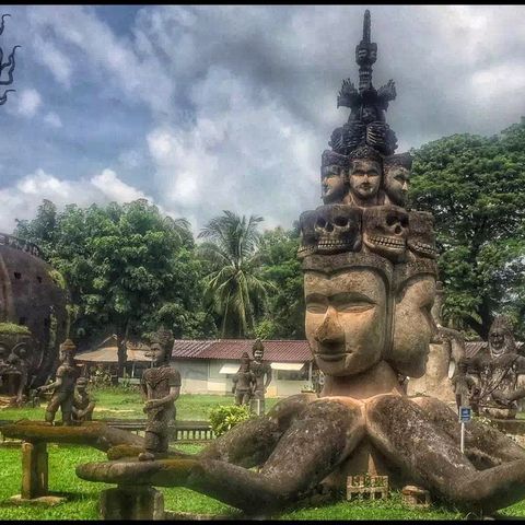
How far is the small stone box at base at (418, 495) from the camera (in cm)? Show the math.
Edge pixels: (401, 496), (430, 496)
Physical size: about 32.6 cm
Size in pixels = 430 - 401 = 29 px
Focal length: about 770 px
Depth = focal length * physical size / size in pixels = 770 * 32.6 / 29 = 865.6 cm
